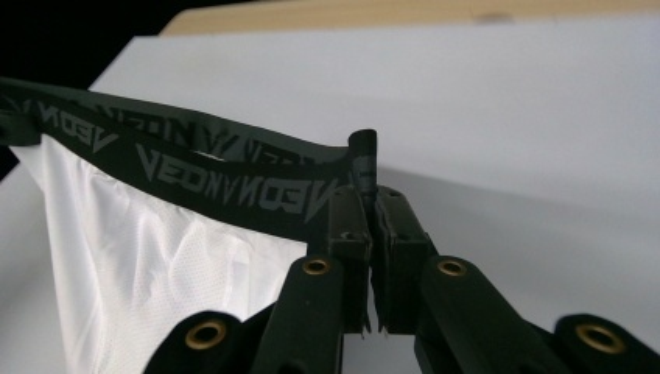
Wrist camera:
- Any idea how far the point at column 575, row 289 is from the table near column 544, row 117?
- Roughly 0.107 m.
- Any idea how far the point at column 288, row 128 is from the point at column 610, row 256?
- Roughly 0.236 m.
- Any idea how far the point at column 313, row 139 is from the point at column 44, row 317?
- Roughly 0.286 m.
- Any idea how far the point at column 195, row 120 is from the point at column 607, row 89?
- Roughly 0.257 m.
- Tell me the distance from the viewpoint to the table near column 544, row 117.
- Roughly 0.212 m.
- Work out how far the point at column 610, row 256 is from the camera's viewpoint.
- Roughly 0.162 m.
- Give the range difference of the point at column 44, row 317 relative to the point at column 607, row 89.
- Roughly 0.094 m.
